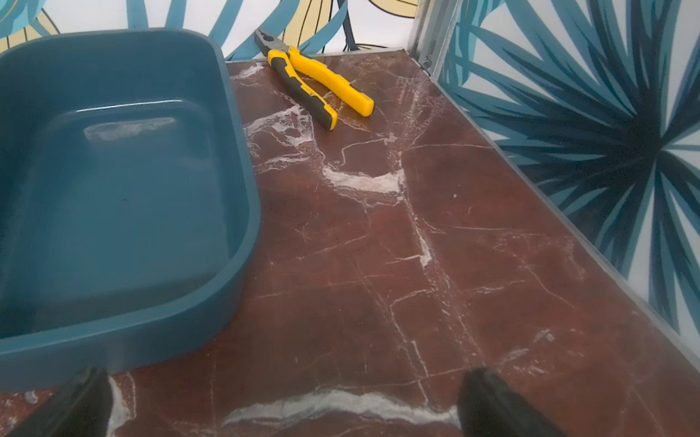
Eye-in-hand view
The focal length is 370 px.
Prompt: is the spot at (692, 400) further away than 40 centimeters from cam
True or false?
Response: false

